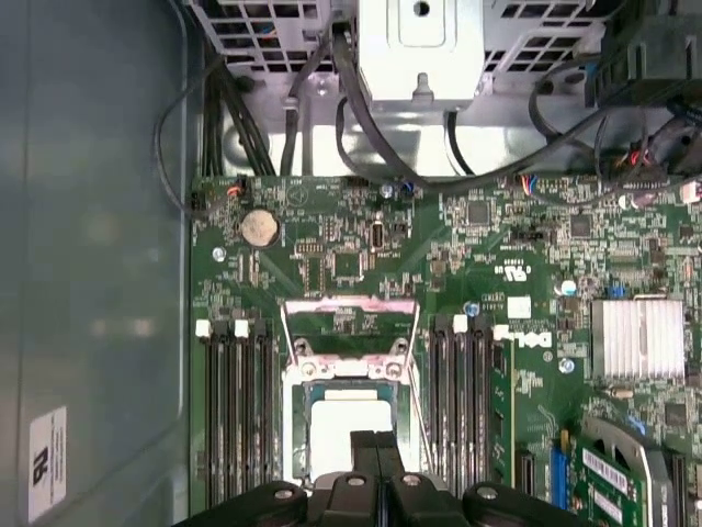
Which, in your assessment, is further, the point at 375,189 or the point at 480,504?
the point at 375,189

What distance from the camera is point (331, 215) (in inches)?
9.68

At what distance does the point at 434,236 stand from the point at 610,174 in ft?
0.34

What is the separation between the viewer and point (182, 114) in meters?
0.24

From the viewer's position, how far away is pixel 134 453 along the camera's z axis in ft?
0.61

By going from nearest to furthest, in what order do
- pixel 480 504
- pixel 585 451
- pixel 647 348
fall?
pixel 480 504 < pixel 585 451 < pixel 647 348

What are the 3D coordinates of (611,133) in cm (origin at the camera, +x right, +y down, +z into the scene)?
(15.2, -7.8, 24.9)

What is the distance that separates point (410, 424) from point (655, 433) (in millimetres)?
138

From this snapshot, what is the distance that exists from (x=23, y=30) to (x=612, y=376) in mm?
287

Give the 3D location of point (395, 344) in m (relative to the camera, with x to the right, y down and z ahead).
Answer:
(0.026, 0.042, 0.242)

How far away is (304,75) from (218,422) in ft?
0.66

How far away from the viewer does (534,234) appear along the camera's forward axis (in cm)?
23.7

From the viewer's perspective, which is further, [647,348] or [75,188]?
[647,348]

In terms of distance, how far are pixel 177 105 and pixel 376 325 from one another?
16.0 centimetres

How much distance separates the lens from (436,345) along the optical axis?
0.24 m

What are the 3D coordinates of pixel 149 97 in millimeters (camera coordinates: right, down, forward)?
(-91, -78, 198)

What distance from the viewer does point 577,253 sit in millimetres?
244

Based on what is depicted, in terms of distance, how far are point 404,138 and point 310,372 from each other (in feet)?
0.48

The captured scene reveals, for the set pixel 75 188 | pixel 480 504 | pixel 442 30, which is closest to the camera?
pixel 480 504

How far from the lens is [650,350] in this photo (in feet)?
0.77

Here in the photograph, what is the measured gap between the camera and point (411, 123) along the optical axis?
0.26 metres

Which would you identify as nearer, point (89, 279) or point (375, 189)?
point (89, 279)

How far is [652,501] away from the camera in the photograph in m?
0.17
